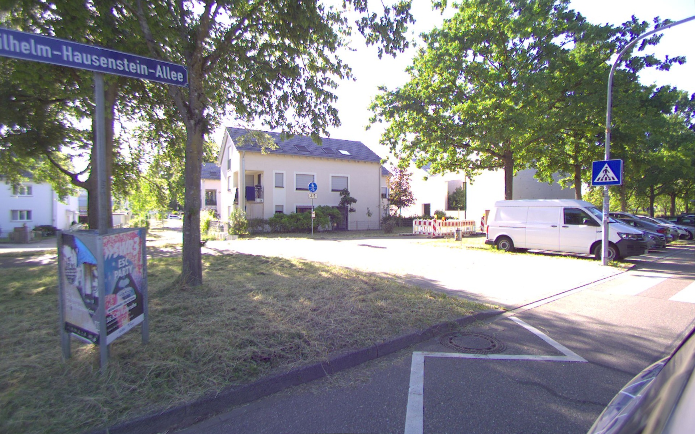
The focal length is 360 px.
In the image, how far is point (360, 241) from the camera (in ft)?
58.6

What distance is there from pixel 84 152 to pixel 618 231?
2116 cm

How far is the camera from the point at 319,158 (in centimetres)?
3440

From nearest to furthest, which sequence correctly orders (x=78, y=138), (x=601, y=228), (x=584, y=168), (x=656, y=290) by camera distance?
(x=656, y=290), (x=601, y=228), (x=78, y=138), (x=584, y=168)

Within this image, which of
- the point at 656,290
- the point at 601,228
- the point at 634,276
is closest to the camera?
the point at 656,290

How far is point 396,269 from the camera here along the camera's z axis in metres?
9.66

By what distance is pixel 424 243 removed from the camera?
1715cm

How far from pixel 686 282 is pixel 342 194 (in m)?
28.8

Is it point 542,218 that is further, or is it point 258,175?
point 258,175

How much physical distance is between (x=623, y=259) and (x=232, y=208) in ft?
97.3

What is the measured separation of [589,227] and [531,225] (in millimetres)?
1889

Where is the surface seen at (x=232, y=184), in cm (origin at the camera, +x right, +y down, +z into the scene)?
(-1034, -256, 3362)

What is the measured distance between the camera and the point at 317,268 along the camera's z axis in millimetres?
9025

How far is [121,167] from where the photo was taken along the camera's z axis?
59.6 feet

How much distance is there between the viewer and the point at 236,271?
828 cm

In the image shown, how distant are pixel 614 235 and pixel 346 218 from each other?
2578 centimetres

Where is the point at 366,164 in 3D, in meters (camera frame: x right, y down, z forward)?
(2.44, -4.82, 36.94)

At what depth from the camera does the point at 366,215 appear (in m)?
36.9

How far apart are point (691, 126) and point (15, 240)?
68.2 meters

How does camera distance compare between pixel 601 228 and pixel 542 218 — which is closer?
pixel 601 228

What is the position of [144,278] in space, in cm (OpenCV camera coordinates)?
(-376, 120, 683)

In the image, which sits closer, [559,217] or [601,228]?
[601,228]

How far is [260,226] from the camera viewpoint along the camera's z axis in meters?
31.8
